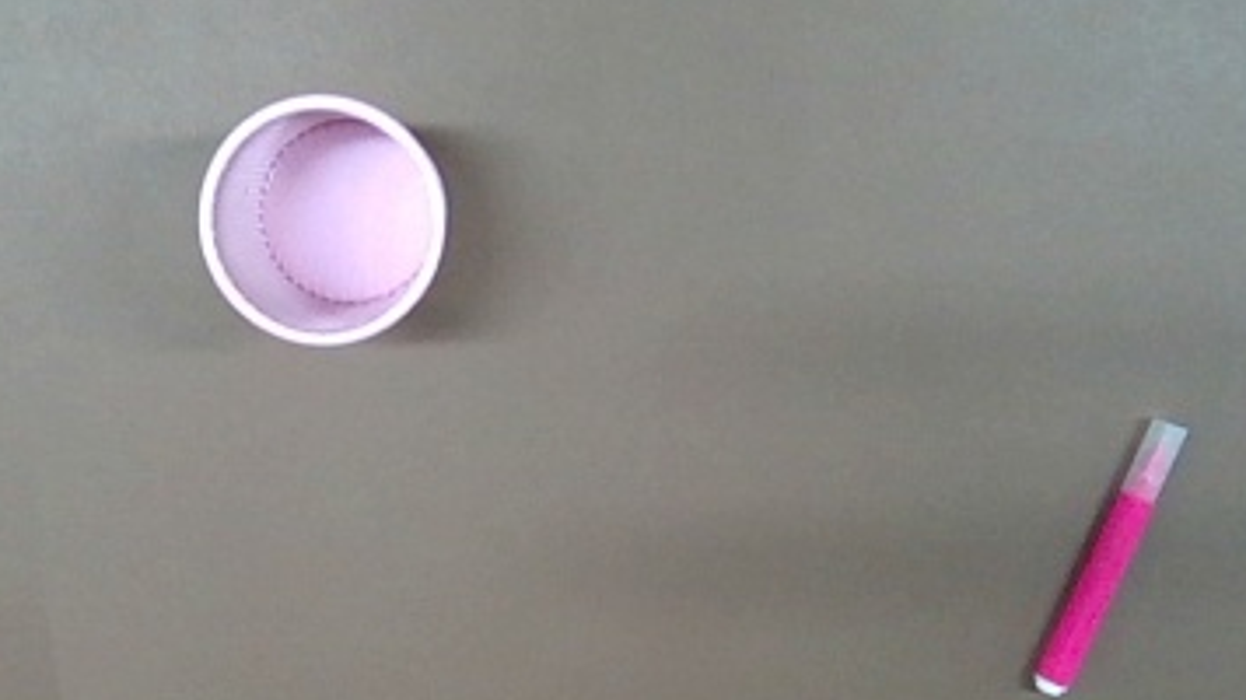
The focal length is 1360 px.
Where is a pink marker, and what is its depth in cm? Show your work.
Position in the image: (1132, 502)
Opposite edges: (1047, 690), (1171, 423)
Apparent size = sqrt((1171 - 1047)^2 + (690 - 423)^2) = 294 px
True size ≈ 13.0 cm
Distance = focal length * true size / apparent size = 1360 * 13.0 / 294 = 60.1 cm
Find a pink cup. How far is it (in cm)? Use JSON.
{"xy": [323, 201], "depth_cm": 58.1}
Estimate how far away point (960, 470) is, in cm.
60.2
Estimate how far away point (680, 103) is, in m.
0.569
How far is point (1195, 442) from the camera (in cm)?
59.5
